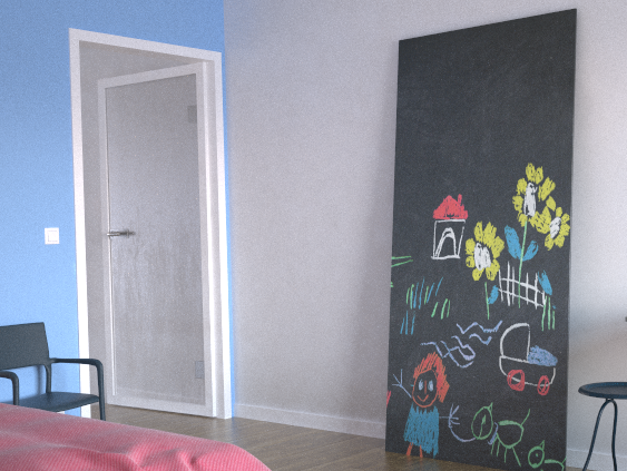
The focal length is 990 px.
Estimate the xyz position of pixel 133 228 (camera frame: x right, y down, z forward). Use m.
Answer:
(-1.12, -0.04, 6.14)

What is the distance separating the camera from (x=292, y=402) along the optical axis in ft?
18.0

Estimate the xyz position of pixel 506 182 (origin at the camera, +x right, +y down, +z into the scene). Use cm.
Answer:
(87, -24, 443)

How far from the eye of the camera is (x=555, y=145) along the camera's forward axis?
4.28 m

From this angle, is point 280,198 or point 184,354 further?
point 184,354

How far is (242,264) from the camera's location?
18.8 feet

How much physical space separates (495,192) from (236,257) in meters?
1.84

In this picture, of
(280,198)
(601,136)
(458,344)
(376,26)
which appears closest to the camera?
(601,136)

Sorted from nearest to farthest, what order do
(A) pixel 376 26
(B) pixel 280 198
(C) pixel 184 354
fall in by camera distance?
(A) pixel 376 26, (B) pixel 280 198, (C) pixel 184 354

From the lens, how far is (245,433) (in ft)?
17.3

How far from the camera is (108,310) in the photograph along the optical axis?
6.29m

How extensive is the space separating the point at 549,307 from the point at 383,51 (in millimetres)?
1607

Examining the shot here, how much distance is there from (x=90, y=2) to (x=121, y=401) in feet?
8.24

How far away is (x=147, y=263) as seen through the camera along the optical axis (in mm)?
6073

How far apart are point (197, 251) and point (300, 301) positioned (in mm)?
765

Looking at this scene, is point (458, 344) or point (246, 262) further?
point (246, 262)

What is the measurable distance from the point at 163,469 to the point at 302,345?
2.70 m

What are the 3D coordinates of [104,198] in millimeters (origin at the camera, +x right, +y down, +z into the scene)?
(-1327, -233, 6287)

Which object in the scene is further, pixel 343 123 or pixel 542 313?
pixel 343 123

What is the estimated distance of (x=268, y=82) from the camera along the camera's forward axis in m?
5.55

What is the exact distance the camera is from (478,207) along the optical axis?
4517 mm

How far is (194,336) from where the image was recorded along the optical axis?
5841mm

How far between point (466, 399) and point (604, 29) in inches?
68.5
